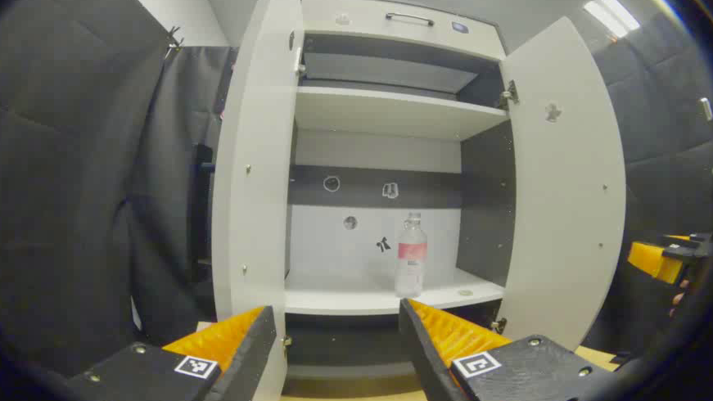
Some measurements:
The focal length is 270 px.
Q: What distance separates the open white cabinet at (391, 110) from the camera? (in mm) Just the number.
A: 551
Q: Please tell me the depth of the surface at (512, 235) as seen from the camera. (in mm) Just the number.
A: 510
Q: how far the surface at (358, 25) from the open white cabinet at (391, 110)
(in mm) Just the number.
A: 240
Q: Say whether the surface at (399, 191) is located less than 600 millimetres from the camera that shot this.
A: no
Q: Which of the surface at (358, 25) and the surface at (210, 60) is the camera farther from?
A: surface at (210, 60)
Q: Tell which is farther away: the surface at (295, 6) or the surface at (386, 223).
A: surface at (386, 223)
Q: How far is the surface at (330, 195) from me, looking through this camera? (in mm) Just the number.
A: 718
